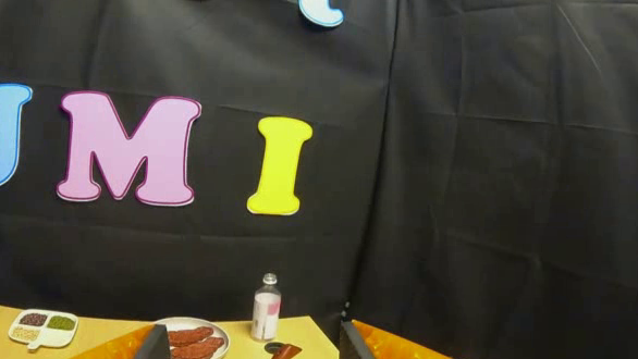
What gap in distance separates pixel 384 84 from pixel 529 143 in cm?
54.0

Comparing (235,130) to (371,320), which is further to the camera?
(371,320)

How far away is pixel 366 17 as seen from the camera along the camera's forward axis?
3.518ft

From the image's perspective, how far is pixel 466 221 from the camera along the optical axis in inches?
35.46

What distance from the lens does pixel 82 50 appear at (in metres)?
0.666

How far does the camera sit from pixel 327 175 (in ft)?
3.433

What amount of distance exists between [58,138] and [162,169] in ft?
0.955

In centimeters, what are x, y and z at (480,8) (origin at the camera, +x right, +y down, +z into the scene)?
(54.0, -59.4, 88.8)

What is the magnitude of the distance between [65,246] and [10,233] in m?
0.166

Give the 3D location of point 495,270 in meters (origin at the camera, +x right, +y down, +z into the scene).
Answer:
(0.479, 0.267, 0.811)

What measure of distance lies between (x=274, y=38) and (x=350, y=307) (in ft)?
3.325

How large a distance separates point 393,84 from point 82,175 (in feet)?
3.298

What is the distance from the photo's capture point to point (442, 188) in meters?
0.970

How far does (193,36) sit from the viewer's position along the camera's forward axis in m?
0.807

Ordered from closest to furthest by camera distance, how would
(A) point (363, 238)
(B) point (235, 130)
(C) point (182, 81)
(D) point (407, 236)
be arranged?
1. (C) point (182, 81)
2. (B) point (235, 130)
3. (D) point (407, 236)
4. (A) point (363, 238)

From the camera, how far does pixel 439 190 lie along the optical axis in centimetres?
97.8

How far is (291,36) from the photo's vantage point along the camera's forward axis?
3.098 feet

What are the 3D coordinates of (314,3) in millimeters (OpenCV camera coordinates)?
(8, -623, 966)

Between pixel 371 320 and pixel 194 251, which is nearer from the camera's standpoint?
pixel 194 251

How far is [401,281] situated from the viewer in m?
1.020

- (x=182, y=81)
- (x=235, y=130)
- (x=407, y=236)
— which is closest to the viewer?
(x=182, y=81)

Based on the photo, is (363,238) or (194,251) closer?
(194,251)

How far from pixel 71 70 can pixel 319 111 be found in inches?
27.88
